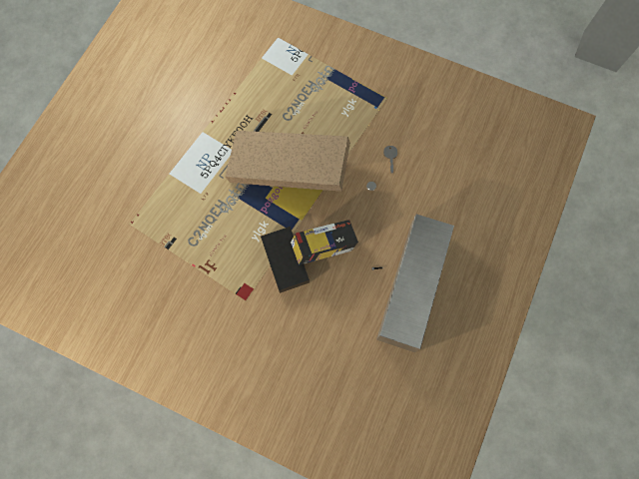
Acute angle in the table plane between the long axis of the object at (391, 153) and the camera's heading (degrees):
0 deg
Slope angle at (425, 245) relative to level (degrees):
0 deg
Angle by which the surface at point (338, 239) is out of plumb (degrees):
76 deg
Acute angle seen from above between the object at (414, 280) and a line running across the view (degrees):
72 deg
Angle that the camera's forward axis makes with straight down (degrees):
18 deg
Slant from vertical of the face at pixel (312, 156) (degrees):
78 deg
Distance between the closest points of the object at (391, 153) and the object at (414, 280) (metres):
0.111 m
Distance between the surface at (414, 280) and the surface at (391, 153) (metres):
0.281 m
